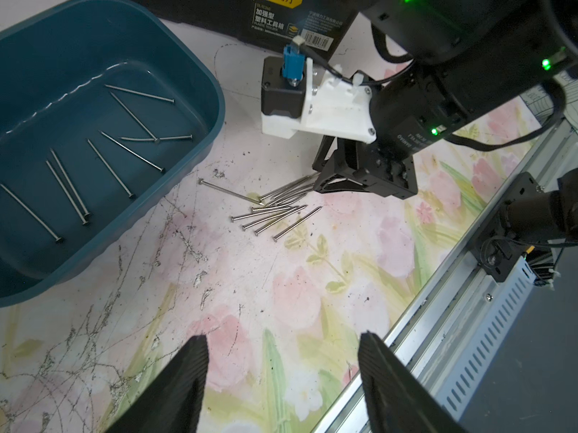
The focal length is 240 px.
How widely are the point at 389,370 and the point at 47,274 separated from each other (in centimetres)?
27.8

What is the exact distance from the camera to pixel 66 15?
7.93 inches

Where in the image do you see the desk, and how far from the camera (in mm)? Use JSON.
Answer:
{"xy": [241, 285], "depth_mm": 264}

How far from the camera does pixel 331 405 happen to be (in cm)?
27.0

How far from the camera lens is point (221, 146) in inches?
11.26

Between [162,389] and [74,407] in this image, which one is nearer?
[162,389]

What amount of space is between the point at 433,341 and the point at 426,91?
29.2 centimetres

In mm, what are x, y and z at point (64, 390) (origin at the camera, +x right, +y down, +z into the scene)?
(-191, 139, 205)

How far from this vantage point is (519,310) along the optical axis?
37.0cm

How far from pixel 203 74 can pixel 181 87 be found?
5.5 centimetres

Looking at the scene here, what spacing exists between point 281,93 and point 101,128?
0.205 meters

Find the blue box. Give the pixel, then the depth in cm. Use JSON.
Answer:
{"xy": [16, 56], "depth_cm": 19.3}

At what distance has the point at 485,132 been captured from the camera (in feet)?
1.416

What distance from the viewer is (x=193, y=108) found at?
0.275 meters

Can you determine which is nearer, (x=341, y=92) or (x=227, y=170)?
(x=341, y=92)

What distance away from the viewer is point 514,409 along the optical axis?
13.13 inches

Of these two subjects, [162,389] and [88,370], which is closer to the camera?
[162,389]

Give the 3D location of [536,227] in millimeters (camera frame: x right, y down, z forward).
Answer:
(334, 13, 337)

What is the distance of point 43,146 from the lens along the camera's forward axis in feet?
0.750
